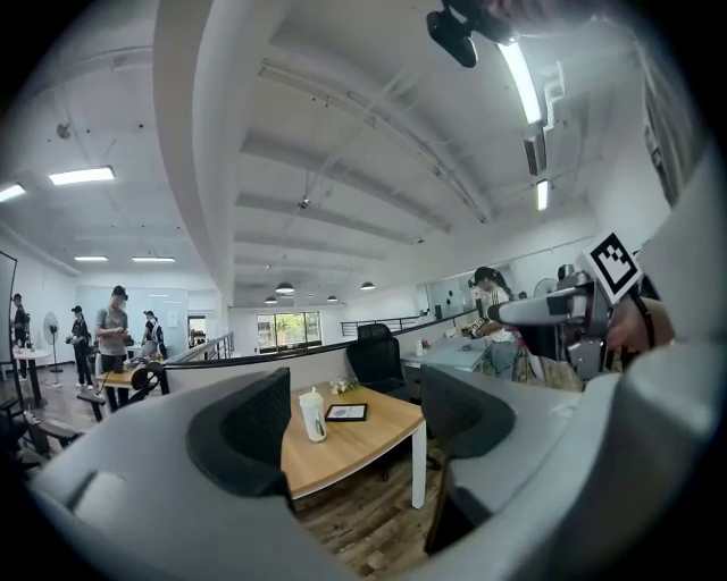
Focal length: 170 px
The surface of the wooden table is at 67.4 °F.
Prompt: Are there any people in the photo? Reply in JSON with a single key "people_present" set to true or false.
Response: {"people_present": true}

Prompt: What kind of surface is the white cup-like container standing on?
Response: A light wooden table

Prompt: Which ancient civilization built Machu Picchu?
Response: Machu Picchu was built by the Inca civilization.

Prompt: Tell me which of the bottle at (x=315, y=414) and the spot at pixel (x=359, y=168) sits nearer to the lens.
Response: bottle at (x=315, y=414)

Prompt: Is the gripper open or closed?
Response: Open

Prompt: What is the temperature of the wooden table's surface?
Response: 67.4 °F

